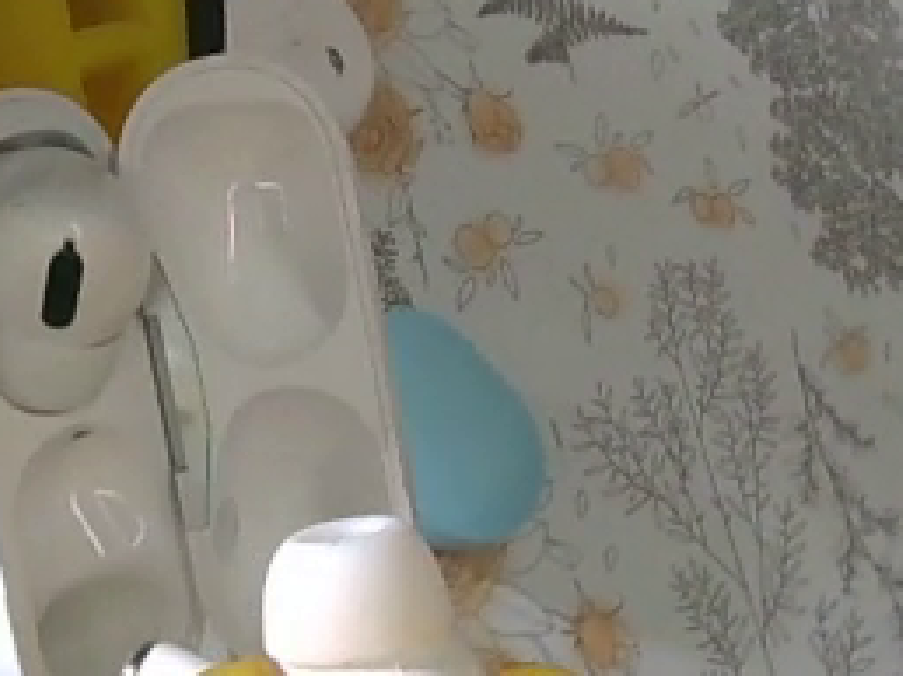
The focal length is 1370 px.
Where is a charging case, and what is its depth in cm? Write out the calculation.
Location: (54, 544)
Endpoints: (75, 105), (166, 640)
Size in the image = sqrt((166 - 75)^2 + (640 - 105)^2) = 543 px
Real size: about 5.1 cm
Distance from the camera = focal length * real size / size in the image = 1370 * 5.1 / 543 = 12.9 cm
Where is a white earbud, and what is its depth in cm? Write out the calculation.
Location: (61, 253)
Endpoints: (61, 148), (61, 411)
Size in the image = 411 - 148 = 263 px
Real size: about 2.4 cm
Distance from the camera = focal length * real size / size in the image = 1370 * 2.4 / 263 = 12.5 cm
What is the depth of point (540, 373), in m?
0.359
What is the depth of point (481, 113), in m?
0.378
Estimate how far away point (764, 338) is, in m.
0.401
